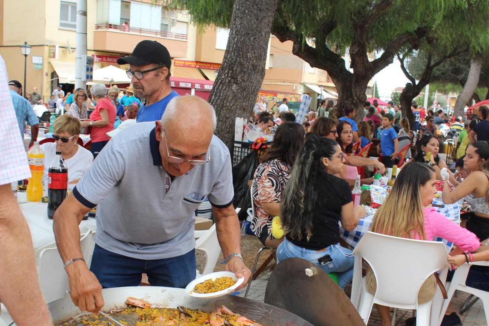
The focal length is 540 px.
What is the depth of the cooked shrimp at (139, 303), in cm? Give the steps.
Opposite edges: (126, 300), (150, 306)
Actual size: about 12.2 cm
Apparent size = sqrt((150 - 126)^2 + (306 - 300)^2) = 25 px
Distance from the camera = focal length * actual size / apparent size = 540 * 12.2 / 25 = 263.5 cm
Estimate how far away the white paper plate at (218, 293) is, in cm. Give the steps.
Opposite edges: (185, 292), (244, 278)
Actual size: about 28.8 cm
Apparent size = sqrt((244 - 185)^2 + (292 - 278)^2) = 61 px
Distance from the camera = focal length * actual size / apparent size = 540 * 28.8 / 61 = 255.0 cm
